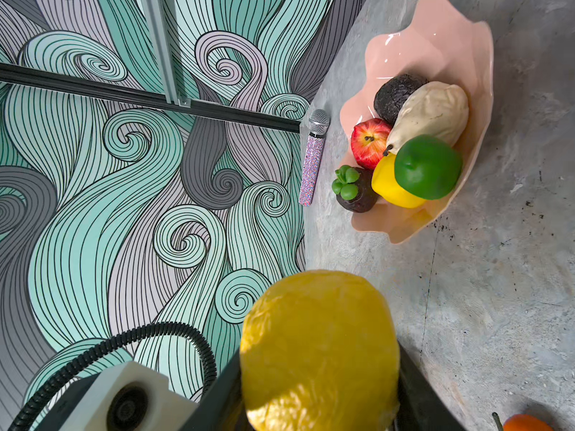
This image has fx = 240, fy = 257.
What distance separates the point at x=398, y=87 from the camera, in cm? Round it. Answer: Approx. 26 cm.
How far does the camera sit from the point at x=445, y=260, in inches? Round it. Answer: Approx. 10 in.
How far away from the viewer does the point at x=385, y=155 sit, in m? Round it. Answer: Approx. 0.28 m.
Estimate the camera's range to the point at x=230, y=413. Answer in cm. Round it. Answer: Approx. 7 cm.
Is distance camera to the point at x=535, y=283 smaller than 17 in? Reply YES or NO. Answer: YES.
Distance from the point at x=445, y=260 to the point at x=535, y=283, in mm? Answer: Approx. 88 mm.
